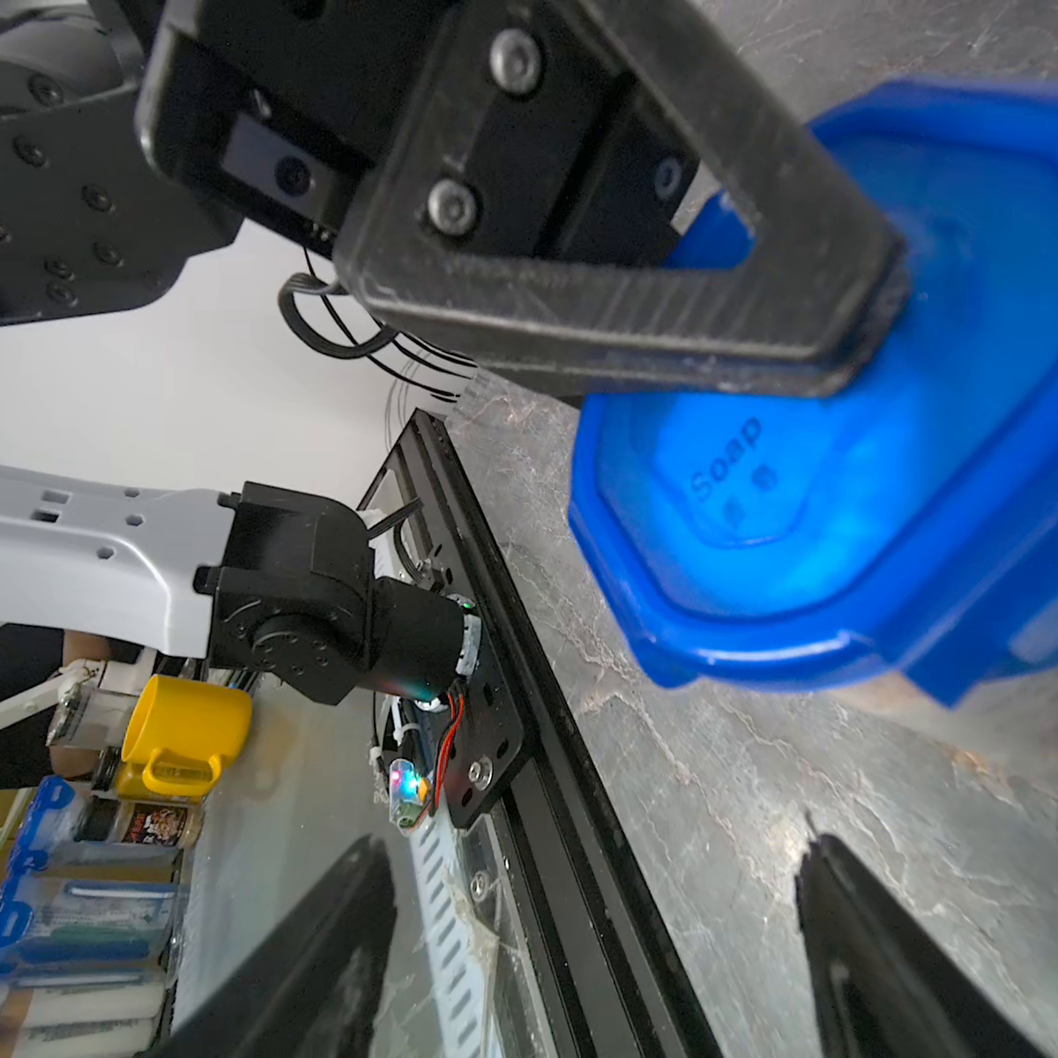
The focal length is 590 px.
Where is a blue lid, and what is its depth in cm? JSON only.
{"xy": [855, 534], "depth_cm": 6.9}
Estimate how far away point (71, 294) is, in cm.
16.3
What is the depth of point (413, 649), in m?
0.341
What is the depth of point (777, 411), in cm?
8.1
